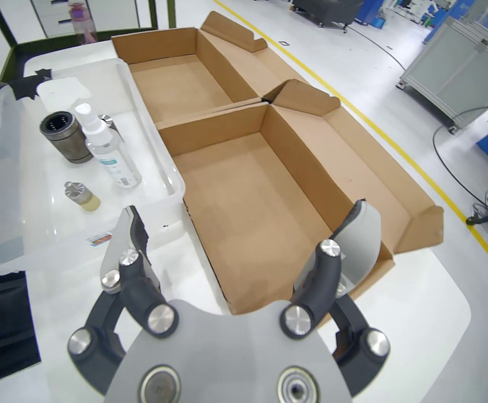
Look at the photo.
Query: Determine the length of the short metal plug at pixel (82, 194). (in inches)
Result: 2.2 in.
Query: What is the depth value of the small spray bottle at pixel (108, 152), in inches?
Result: Approximately 8.9 in.
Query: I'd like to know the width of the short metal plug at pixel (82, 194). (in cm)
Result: Looks like 2.6 cm.
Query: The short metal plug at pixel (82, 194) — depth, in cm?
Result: The camera is 24.5 cm from the short metal plug at pixel (82, 194).
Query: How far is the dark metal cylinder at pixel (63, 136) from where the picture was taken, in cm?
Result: The camera is 25.9 cm from the dark metal cylinder at pixel (63, 136).
